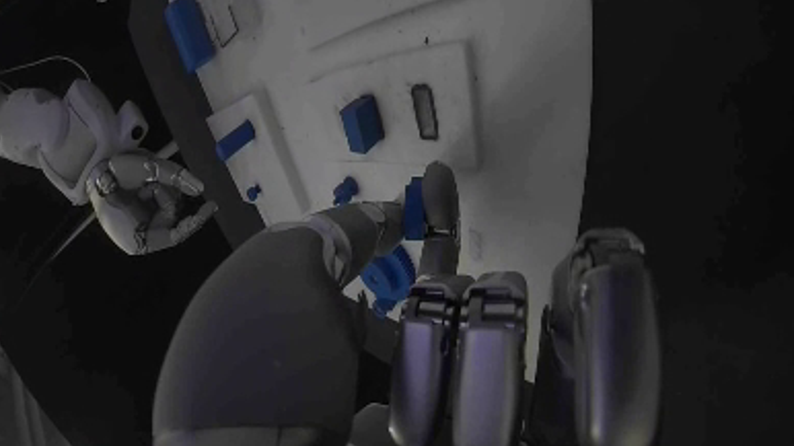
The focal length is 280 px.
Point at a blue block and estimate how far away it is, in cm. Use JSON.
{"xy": [361, 122], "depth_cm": 14.6}
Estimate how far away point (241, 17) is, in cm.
16.2
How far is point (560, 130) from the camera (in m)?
0.10
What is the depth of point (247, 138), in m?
0.24
